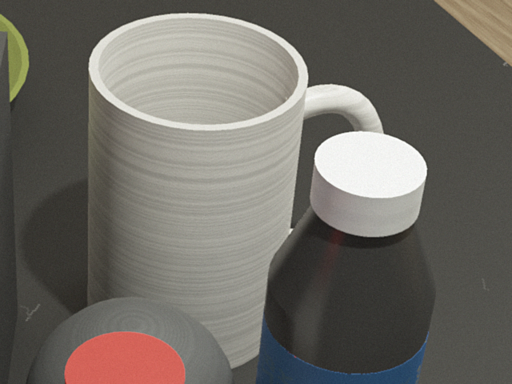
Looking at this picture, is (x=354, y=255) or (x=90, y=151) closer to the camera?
(x=354, y=255)

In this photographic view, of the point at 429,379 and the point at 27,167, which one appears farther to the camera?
the point at 27,167

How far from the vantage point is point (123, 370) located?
1.113 ft

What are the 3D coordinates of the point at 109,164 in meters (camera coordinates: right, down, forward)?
(-0.048, -0.009, 0.441)

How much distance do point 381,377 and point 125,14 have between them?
35.1 cm

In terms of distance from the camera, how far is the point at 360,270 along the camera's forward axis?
0.361 m

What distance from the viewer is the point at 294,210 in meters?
0.564

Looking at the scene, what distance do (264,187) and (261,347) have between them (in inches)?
2.57

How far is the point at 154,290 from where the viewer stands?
45.9 cm

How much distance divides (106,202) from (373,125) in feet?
0.326

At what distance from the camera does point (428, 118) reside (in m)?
0.628

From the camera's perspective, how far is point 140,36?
0.468 m

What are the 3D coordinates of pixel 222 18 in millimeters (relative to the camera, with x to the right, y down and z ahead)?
(-12, -61, 474)

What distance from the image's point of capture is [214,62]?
48.3 centimetres

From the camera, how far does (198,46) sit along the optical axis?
47.9cm

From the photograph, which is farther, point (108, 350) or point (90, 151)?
point (90, 151)
